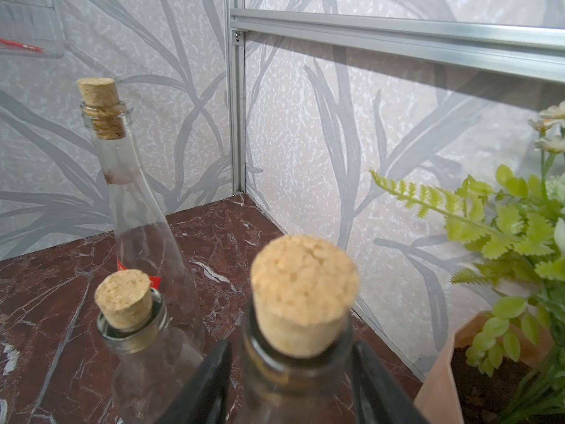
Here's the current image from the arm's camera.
Of the pair the point at 385,40 and the point at 25,47, the one farther out is the point at 25,47.
The estimated distance from the point at 470,304 to the point at 205,272 is 42.8 cm.
From the point at 7,100 to the point at 273,133 it is 46.2 cm.
The point at 205,272 has a depth from the camera of 47.2 cm.
The point at 273,133 lies at roughly 55.2 cm from the camera.
Taking depth into account, the point at 382,62 and the point at 25,47 are 55.7 cm apart.
